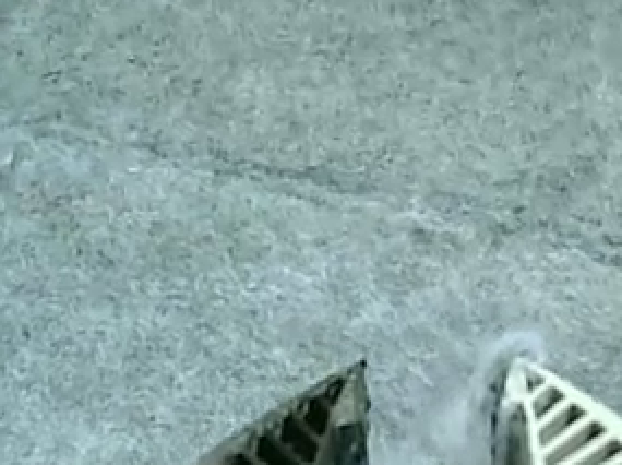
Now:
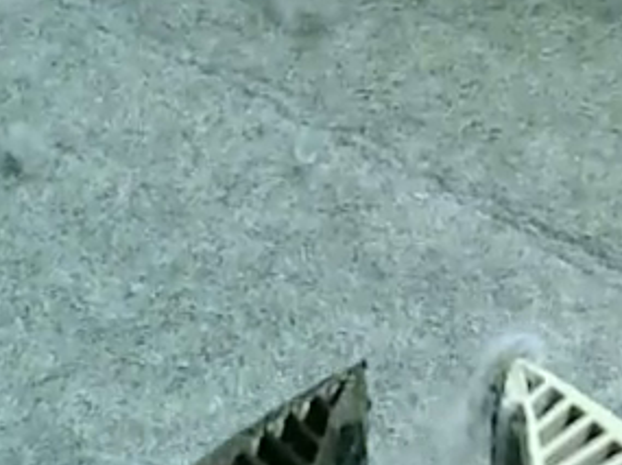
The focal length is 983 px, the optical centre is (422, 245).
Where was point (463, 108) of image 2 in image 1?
[160, 66]
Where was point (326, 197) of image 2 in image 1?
[35, 196]
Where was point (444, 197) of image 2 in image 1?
[159, 165]
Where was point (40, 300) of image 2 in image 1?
out of view
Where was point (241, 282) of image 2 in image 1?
out of view
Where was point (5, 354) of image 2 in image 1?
out of view
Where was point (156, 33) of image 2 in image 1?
out of view
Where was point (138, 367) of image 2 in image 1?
out of view
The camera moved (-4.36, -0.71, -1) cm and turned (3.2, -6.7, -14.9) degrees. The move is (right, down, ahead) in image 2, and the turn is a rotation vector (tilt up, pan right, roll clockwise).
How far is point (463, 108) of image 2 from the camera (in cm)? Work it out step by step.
Same point in image 1: (160, 66)
Lens distortion: small
With the camera's turn undone = (160, 66) rotated by (-3.2, 6.7, 14.9) degrees = (326, 80)
Parallax in x = 326 - 463 = -137 px
Pixels from centre = 326 - 422 = -96 px
Depth = (focal length * move right - pixels from centre * move ahead) / parallax = (983 * (-4.36) - (-96) * (-1)) / (-137) = (-4285.88 - 96) / (-137) = -4381.88 / (-137) = 32.0 cm
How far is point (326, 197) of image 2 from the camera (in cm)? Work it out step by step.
Same point in image 1: (35, 196)
Lens distortion: small
With the camera's turn undone = (35, 196) rotated by (-3.2, 6.7, 14.9) degrees = (180, 172)
Parallax in x = 180 - 326 = -146 px
Pixels from centre = 180 - 422 = -242 px
Depth = (focal length * move right - pixels from centre * move ahead) / parallax = (983 * (-4.36) - (-242) * (-1)) / (-146) = (-4285.88 - 242) / (-146) = -4527.88 / (-146) = 31.0 cm
